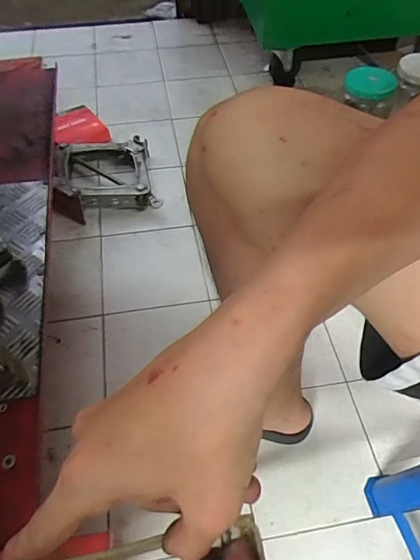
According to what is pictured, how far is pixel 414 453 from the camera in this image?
0.661 metres

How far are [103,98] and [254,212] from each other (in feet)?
3.150

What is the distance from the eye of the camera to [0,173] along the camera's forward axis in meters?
0.742

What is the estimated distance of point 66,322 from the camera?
2.576 feet

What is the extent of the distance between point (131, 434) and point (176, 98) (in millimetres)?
1134

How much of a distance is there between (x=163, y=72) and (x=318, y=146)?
42.69 inches

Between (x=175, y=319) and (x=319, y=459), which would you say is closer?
(x=319, y=459)

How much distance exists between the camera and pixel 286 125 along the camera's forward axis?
29.8 centimetres

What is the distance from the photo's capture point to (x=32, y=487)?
0.472 meters

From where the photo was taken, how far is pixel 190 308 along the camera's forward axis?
0.812m

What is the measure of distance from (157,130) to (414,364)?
2.984 ft

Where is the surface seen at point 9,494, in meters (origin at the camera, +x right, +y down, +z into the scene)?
(-0.211, 0.226, 0.465)

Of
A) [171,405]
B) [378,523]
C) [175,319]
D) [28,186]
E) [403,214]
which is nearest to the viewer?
[171,405]

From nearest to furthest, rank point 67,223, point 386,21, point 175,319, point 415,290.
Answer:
point 415,290
point 175,319
point 67,223
point 386,21

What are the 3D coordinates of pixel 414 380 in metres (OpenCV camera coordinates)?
(0.174, 0.085, 0.374)

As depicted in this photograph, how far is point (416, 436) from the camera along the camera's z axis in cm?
67.2

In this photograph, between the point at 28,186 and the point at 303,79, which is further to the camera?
the point at 303,79

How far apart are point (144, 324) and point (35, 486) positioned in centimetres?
35.1

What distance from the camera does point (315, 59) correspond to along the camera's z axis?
1.307m

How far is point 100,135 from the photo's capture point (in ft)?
3.544

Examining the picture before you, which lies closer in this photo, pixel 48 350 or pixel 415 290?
pixel 415 290

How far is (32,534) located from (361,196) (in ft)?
0.742

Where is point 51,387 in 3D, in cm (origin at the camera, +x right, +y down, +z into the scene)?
(-25.5, 17.2, 70.7)
